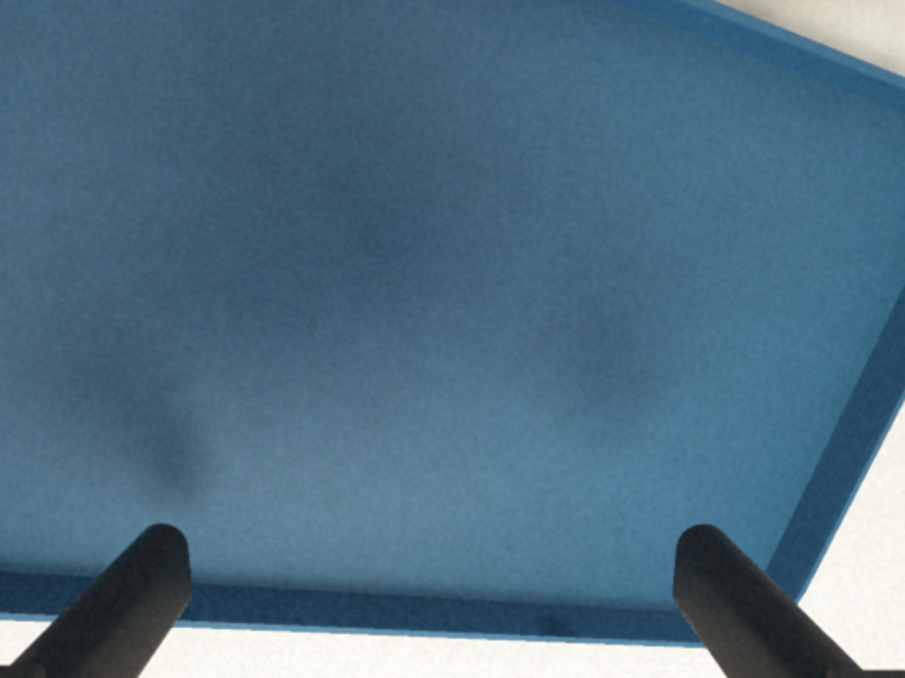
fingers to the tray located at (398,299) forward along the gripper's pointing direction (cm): 3.1
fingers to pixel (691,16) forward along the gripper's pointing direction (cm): 2.8
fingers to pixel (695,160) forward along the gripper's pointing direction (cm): 4.3
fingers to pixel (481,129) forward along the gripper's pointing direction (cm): 3.0
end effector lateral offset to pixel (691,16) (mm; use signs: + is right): 55
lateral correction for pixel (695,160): right
